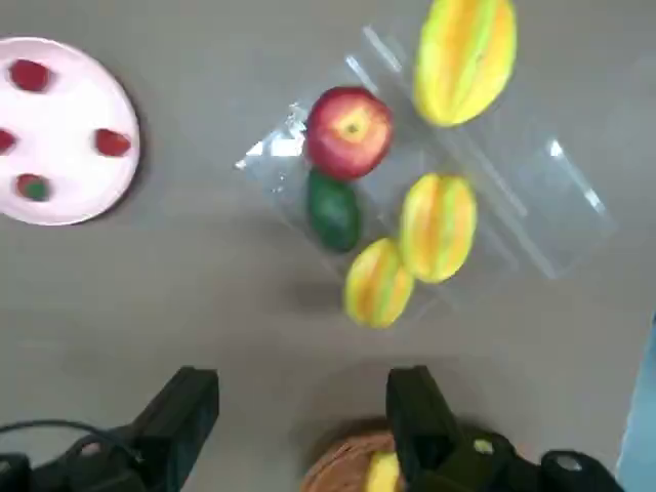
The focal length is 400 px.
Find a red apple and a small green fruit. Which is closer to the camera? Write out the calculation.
Red apple: at (350, 131), depth ≈ 32.3 cm
Small green fruit: at (333, 210), depth ≈ 41.2 cm
Compare the depths: 32.3 < 41.2
Closer to the camera: red apple
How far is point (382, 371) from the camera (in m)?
0.545
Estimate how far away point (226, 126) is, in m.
0.465
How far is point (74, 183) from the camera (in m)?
0.459
